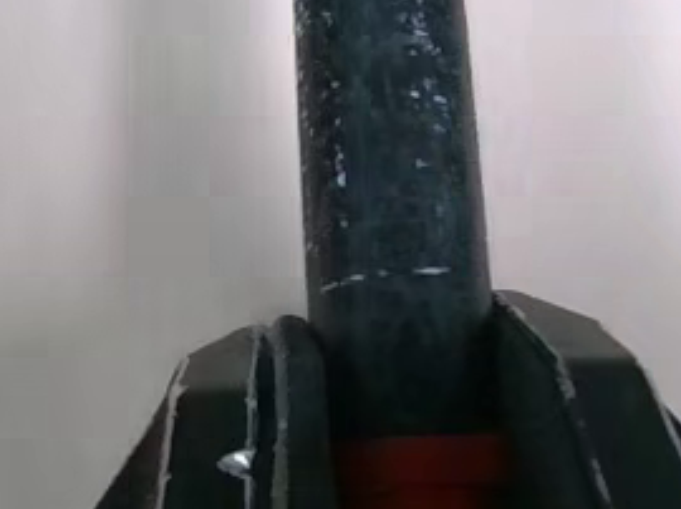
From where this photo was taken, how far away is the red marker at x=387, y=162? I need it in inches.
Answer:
3.5
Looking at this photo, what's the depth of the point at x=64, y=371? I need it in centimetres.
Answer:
11.5
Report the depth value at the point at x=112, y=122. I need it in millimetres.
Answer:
137
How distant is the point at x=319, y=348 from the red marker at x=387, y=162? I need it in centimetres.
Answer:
1.8
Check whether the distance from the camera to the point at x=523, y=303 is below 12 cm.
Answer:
Yes
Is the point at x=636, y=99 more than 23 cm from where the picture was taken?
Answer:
No
